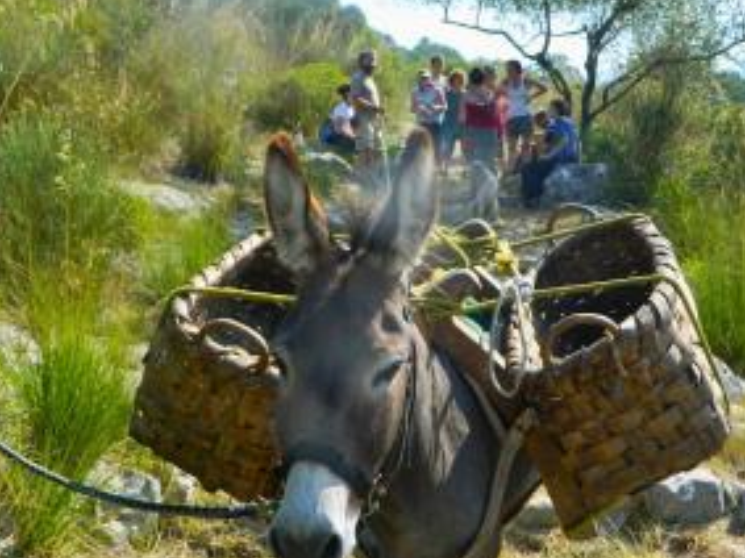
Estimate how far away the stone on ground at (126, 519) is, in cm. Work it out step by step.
Opposite edges: (127, 470), (127, 545)
True span ≈ 33.4 cm
Span in pixels = 545 - 470 = 75 px
Focal length ≈ 980 px
Depth = focal length · true span / span in pixels = 980 · 33.4 / 75 = 436.4 cm
